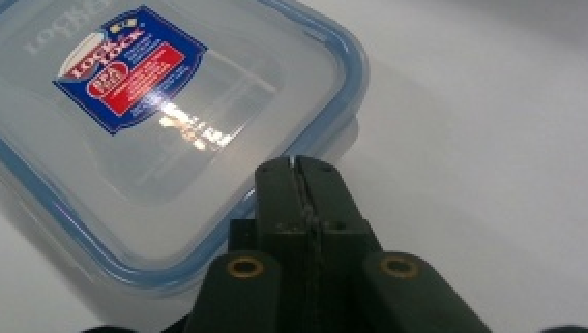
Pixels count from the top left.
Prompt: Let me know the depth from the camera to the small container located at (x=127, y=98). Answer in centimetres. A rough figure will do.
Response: 17 centimeters

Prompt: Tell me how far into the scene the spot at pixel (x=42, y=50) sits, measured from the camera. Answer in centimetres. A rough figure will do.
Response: 18 centimeters

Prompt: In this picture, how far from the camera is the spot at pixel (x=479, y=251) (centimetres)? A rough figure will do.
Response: 15 centimeters

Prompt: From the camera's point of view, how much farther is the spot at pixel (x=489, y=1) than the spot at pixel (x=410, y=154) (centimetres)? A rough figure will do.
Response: 3 centimeters

